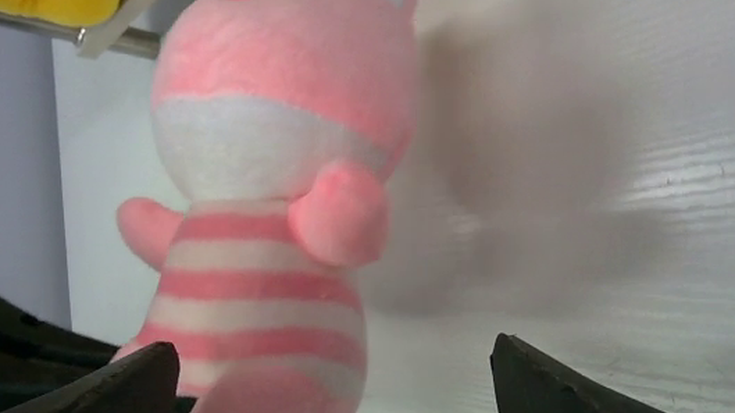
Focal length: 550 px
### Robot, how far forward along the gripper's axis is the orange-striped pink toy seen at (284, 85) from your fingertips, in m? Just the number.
0.06

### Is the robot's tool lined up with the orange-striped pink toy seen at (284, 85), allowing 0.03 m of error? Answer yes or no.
No.

